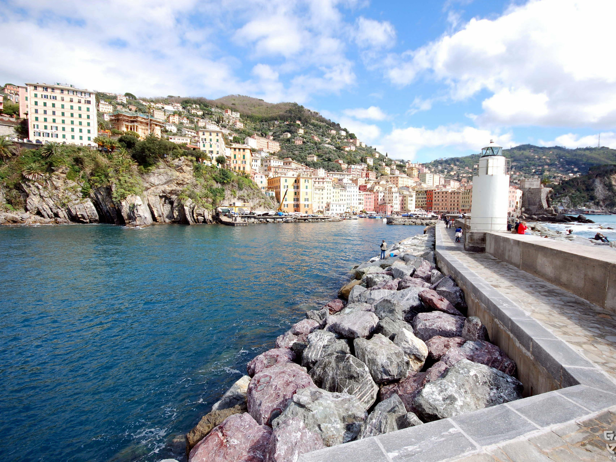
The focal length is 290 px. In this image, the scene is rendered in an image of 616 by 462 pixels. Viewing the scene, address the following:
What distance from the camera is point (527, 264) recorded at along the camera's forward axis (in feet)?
24.8

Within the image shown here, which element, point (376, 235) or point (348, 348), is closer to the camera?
point (348, 348)

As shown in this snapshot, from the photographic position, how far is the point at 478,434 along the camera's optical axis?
2.26 meters

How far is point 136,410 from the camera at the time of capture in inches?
234

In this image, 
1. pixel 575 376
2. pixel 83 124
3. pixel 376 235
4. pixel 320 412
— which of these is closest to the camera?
pixel 575 376

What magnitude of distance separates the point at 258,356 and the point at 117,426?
269 centimetres

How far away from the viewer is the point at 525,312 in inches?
177

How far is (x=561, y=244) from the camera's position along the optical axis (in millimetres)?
6857

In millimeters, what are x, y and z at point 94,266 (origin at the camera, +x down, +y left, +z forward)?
(2161, 12966, 18664)

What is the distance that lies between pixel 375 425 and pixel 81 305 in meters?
12.6

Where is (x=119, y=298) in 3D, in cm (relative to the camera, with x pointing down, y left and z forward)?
(283, 780, 1267)

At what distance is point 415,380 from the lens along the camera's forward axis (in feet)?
15.0

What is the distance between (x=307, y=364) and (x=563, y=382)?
4086 millimetres

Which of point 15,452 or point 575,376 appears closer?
point 575,376

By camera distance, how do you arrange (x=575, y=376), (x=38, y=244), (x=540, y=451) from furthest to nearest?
(x=38, y=244)
(x=575, y=376)
(x=540, y=451)

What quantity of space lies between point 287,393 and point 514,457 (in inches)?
128

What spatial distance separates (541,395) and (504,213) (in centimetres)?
1029

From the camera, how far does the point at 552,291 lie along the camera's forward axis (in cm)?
578

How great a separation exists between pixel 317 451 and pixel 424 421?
2.04 m

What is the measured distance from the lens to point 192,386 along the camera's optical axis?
21.7 feet

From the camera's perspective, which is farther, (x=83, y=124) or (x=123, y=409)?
(x=83, y=124)

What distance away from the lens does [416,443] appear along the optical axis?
7.36ft

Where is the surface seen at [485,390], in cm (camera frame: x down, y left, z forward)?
(210, -235, 374)
